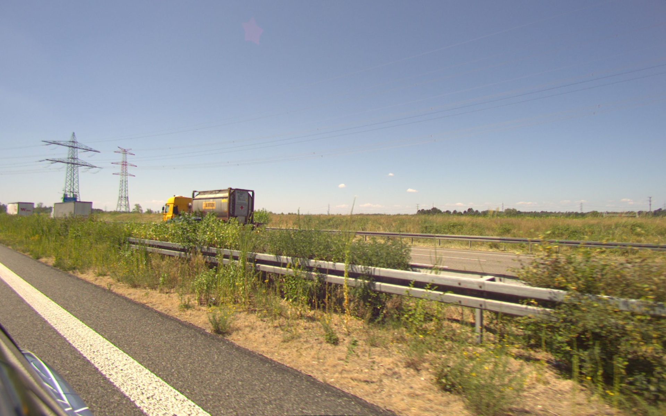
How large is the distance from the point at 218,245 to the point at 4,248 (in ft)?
48.7

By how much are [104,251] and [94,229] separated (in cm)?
316

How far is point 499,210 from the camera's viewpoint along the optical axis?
26518 mm

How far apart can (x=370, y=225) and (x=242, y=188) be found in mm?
11378

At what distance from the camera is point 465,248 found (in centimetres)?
2213

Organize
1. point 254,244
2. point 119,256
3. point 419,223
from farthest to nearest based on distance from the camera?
point 419,223 > point 119,256 > point 254,244

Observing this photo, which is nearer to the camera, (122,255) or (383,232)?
(122,255)

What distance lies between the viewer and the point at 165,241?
8.92 meters

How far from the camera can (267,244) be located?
21.1 ft

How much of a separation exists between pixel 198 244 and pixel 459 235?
70.4ft

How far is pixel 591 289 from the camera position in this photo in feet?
9.84

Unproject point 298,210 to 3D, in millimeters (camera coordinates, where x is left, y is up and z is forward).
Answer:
(473, -62, 5660)

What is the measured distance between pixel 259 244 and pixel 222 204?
74.3ft

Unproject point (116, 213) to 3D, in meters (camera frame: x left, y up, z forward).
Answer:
(48.42, -1.50, 79.11)

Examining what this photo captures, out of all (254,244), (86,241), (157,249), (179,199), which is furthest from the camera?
(179,199)

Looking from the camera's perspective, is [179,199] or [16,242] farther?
[179,199]

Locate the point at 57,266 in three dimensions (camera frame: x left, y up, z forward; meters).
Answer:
(7.30, -1.57, 9.34)

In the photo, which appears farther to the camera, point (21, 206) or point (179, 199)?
point (21, 206)

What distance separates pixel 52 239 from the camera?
13.0m

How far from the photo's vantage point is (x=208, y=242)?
7299mm

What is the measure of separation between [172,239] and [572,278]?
802 cm

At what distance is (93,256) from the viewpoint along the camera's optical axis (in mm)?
9815

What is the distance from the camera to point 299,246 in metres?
6.25
